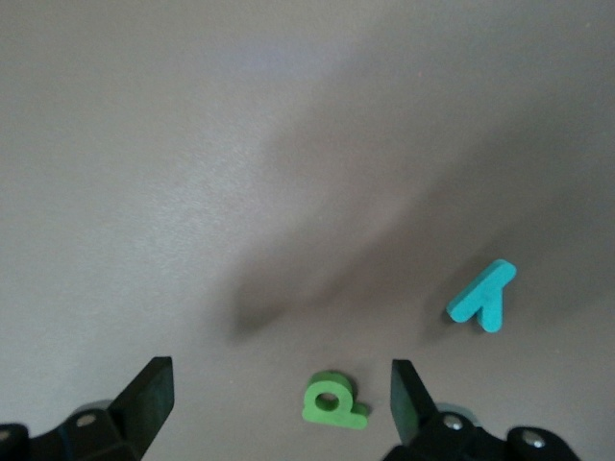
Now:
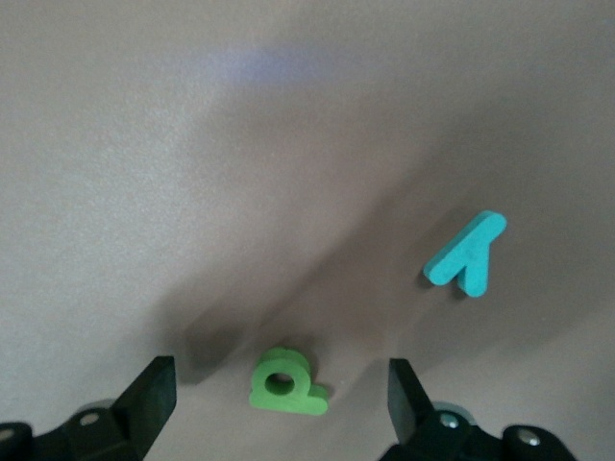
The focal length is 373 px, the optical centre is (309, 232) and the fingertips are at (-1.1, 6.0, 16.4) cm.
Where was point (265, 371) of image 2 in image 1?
[315, 390]
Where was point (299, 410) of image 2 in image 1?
[343, 424]
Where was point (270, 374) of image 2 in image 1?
[319, 393]
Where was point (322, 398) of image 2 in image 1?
[362, 414]
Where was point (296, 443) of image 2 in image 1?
[341, 453]
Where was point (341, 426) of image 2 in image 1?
[379, 440]
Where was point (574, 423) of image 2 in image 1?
[588, 445]
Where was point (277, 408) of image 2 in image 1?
[325, 422]
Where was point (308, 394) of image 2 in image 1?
[351, 411]
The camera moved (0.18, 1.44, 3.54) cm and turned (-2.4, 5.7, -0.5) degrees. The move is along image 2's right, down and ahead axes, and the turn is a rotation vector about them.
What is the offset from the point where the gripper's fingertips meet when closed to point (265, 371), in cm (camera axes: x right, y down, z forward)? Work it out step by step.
Same point in image 1: (315, 390)
Lens distortion: small
Without the rotation = (315, 390) rotated by (2.4, -5.7, 0.5) degrees = (277, 372)
Disparity in x = 277 - 265 = 12 px
Pixels from centre = 277 - 309 = -32 px
Depth = (focal length · move right - pixels from centre · move ahead) / disparity = (373 · 0.18 - (-32) · 3.54) / 12 = (67.14 - (-113.28)) / 12 = 180.42 / 12 = 15.0 cm
Right of the camera = (x - centre x) · depth / focal length = (265 - 309) · 15.0 / 373 = -1.8 cm
Down from the camera = (y - centre y) · depth / focal length = (371 - 232) · 15.0 / 373 = 5.6 cm
From the fingertips = (right, down, depth) - fingertips = (-1.8, 5.6, 15.0) - (-1.1, 6.0, 16.4) = (-0.7, -0.4, -1.4) cm
Between the fingers? yes
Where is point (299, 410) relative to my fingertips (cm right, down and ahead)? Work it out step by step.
Same point in image 1: (343, 424)
Lens distortion: small
Without the rotation = (343, 424) rotated by (2.4, -5.7, 0.5) degrees = (304, 404)
Disparity in y = 404 - 410 = -6 px, too small to triangulate
Estimated depth ≈ 15.2 cm
Right of the camera = (x - centre x) · depth / focal length = (299 - 309) · 15.2 / 373 = -0.4 cm
Down from the camera = (y - centre y) · depth / focal length = (410 - 232) · 15.2 / 373 = 7.3 cm
From the fingertips = (right, down, depth) - fingertips = (-0.4, 7.3, 15.2) - (-1.1, 6.0, 16.4) = (0.7, 1.3, -1.2) cm
Between the fingers? maybe
